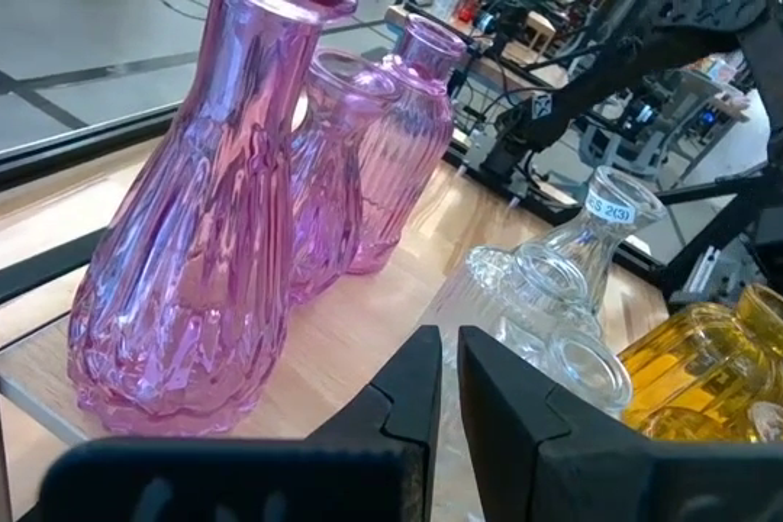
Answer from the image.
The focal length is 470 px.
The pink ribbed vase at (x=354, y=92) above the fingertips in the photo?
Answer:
yes
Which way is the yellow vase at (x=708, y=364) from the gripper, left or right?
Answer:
right
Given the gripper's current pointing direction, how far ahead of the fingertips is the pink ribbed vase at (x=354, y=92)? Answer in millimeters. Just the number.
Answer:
88
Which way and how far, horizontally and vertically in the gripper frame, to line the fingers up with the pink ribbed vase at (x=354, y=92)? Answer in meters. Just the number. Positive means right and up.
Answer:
-0.031, 0.056
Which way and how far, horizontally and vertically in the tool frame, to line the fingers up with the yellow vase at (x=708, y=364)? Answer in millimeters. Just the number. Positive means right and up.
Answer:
114, -50
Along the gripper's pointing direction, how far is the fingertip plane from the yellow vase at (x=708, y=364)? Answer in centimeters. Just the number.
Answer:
7.3
